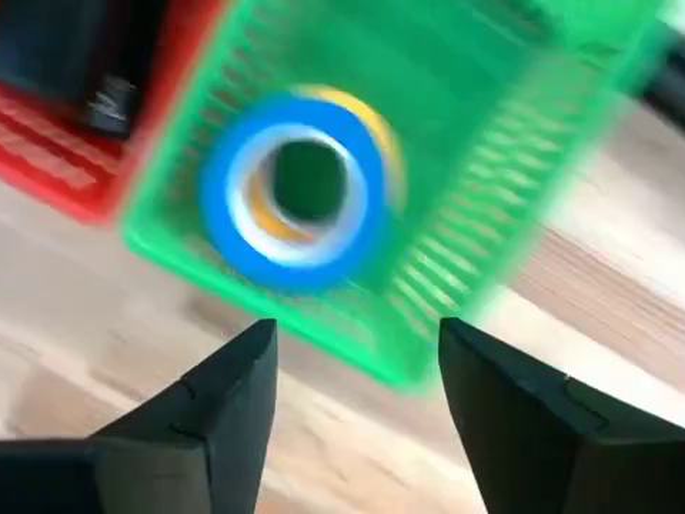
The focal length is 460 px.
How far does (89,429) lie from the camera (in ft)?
0.69

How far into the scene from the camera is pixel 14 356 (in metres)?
0.20

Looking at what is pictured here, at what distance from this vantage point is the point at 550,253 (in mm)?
214

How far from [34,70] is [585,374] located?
0.835 ft

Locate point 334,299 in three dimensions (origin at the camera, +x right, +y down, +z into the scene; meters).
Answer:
(-0.003, 0.016, 0.180)

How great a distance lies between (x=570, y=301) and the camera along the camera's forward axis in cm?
22.1

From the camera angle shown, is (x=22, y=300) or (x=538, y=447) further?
(x=22, y=300)

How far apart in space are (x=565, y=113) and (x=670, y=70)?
73 millimetres

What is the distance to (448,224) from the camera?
19.3 centimetres

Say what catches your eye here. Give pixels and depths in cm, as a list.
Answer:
- blue tape (300,193): 19.3 cm
- green bin (427,187): 20.0 cm

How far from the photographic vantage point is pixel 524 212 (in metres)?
0.16

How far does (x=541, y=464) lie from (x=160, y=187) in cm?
11.7

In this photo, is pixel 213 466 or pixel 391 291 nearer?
pixel 213 466

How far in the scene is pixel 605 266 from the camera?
0.717 feet

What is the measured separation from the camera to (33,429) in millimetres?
207

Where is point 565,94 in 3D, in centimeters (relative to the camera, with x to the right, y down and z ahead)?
(7.8, -5.7, 16.6)

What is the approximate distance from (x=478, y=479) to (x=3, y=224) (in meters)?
0.20
